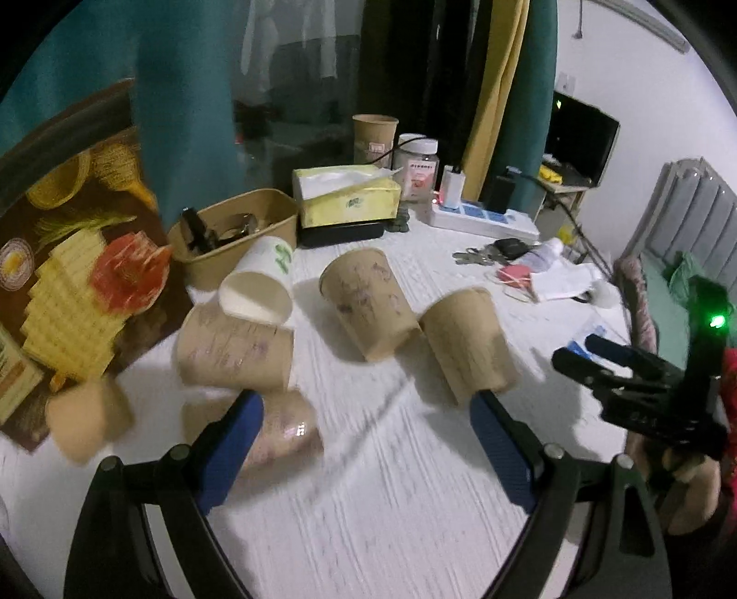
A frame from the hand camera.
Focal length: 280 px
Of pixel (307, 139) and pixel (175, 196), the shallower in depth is pixel (175, 196).
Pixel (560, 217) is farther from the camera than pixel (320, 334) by 856 millimeters.
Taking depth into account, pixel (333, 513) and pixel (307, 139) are 1022 millimeters apart.
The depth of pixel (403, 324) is 226 millimeters.
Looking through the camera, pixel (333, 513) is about 169 millimeters away.
